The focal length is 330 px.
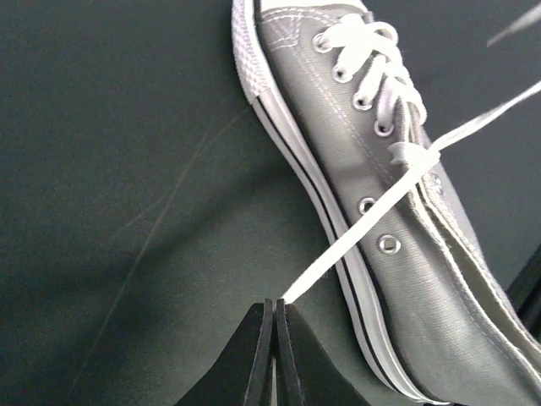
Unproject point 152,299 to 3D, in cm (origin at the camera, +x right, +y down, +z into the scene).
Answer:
(-4.8, 3.8, 13.3)

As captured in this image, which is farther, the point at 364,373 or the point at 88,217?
the point at 364,373

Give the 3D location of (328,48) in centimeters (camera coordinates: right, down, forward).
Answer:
(2.6, -7.2, 15.0)

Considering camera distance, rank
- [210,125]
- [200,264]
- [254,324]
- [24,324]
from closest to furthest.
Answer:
[254,324] → [24,324] → [200,264] → [210,125]

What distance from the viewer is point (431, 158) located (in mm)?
132

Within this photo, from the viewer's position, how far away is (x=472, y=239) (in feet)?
0.47

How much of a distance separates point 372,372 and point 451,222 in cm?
8.8

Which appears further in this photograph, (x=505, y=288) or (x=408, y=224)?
(x=505, y=288)

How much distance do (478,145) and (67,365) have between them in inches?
12.05

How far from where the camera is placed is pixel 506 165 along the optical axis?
281 mm

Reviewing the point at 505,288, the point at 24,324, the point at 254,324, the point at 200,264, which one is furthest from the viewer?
the point at 505,288

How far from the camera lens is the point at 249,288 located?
0.15 m

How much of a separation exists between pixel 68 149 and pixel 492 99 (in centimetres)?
34.0

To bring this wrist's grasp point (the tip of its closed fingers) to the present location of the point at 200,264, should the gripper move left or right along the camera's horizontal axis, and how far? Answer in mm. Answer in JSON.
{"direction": "left", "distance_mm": 32}

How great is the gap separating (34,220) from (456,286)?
0.544 ft

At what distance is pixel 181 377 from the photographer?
0.13m

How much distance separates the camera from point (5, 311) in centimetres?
11.2

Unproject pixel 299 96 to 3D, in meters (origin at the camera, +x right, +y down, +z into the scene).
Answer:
(0.013, -0.050, 0.151)

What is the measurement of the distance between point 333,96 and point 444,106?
161 mm

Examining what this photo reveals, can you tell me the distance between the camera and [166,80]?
16.1 cm

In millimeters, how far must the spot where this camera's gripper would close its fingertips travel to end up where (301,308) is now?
68

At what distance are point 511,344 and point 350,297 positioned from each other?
6.5 cm

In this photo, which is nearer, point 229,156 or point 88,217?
point 88,217

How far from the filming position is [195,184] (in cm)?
15.4

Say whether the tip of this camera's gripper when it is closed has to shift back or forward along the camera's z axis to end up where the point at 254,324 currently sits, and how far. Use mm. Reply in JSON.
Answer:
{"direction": "back", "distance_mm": 17}

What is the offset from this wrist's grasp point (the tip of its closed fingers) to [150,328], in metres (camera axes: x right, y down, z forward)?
(-0.048, 0.016, 0.035)

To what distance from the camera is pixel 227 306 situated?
14.6 centimetres
